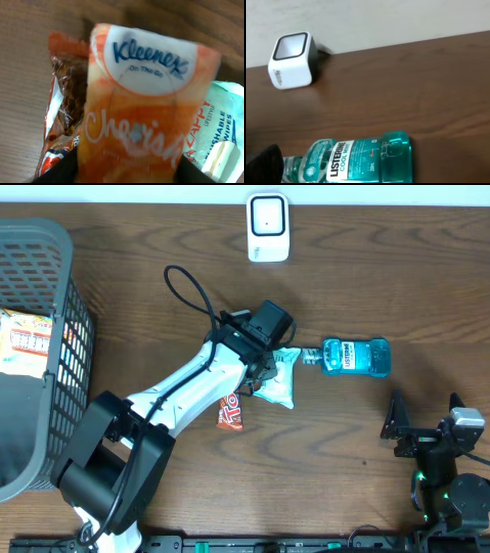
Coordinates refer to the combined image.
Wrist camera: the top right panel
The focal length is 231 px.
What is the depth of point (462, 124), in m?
0.33
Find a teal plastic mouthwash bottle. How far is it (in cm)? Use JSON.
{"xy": [354, 163], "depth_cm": 25.4}
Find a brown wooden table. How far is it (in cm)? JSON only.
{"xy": [488, 94], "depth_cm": 37.5}
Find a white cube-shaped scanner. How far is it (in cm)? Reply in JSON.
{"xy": [290, 60], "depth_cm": 47.1}
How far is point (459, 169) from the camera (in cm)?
26.9
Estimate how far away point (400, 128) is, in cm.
34.3
